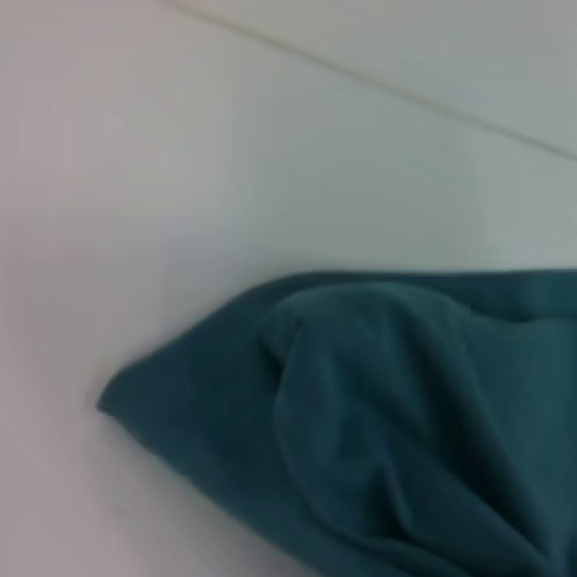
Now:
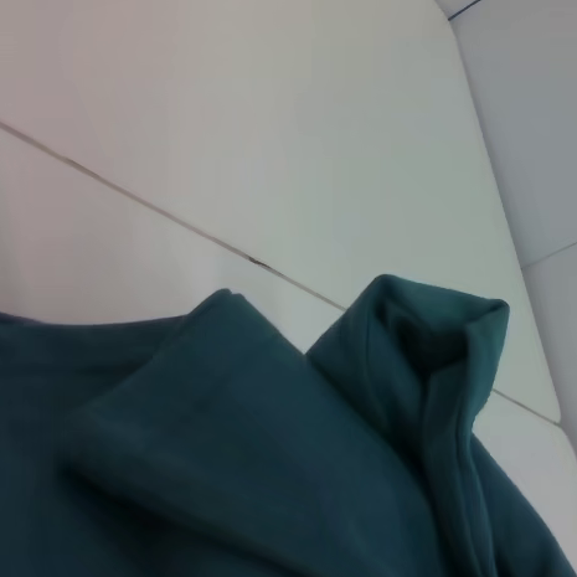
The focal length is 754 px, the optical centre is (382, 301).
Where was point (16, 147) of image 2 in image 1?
[548, 160]
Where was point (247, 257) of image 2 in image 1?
out of view
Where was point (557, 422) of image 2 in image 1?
out of view
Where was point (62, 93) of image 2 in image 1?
[558, 108]
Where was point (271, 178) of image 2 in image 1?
out of view
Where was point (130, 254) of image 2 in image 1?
out of view
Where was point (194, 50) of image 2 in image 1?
out of view
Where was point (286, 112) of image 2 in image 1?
out of view
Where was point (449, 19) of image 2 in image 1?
out of view
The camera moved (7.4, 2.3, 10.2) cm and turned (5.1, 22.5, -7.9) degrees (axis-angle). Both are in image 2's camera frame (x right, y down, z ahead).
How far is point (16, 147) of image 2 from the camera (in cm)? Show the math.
Same point in image 1: (548, 160)
Lens distortion: small
With the camera's turn undone = (548, 160) rotated by (-5.1, -22.5, 7.9) degrees = (261, 234)
Parallax in x = 261 - 16 = 245 px
Pixels from centre = 261 - 382 = -121 px
Depth = (focal length × move right - pixels from centre × move ahead) / parallax = (754 × 7.4 - (-121) × 10.2) / 245 = (5579.6 - (-1234.2)) / 245 = 6813.8 / 245 = 27.8 cm
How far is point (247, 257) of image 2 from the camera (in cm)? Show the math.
Same point in image 1: out of view, so can't triangulate
Depth ≈ 39.3 cm
